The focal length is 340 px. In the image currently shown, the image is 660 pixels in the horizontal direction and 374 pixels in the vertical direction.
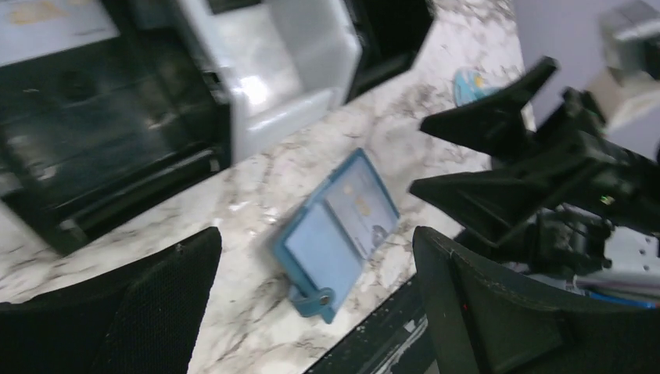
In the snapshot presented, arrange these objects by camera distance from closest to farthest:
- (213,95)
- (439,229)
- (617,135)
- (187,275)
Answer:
(187,275)
(213,95)
(439,229)
(617,135)

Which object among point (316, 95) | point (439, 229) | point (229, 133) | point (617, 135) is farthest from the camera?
point (617, 135)

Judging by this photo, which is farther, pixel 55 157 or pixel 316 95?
pixel 316 95

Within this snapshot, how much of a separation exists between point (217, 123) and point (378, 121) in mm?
222

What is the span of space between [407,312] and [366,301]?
0.077 meters

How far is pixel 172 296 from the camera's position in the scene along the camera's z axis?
0.102 metres

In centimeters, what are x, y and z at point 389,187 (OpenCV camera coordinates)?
(7.0, 0.1, 40.3)

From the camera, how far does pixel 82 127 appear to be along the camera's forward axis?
22.4 centimetres

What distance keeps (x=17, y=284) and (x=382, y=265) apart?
315 mm

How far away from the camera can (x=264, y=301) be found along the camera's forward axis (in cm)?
30.3

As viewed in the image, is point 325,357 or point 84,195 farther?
point 325,357

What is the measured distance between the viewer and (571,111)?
0.820ft

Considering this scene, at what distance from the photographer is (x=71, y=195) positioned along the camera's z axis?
0.218 m

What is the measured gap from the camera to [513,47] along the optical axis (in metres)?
0.612

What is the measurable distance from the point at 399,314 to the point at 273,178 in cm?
23.5

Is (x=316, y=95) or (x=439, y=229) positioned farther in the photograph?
(x=439, y=229)

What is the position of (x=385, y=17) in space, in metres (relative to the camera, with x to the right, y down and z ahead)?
(0.060, -0.184, 0.369)

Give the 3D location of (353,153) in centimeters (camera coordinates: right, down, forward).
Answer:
(2.6, -3.6, 36.6)

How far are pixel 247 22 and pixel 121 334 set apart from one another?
0.282m

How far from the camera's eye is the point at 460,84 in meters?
0.499

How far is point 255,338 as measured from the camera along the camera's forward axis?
11.67 inches

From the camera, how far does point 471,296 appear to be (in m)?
0.089

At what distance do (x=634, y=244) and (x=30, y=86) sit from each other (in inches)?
23.32
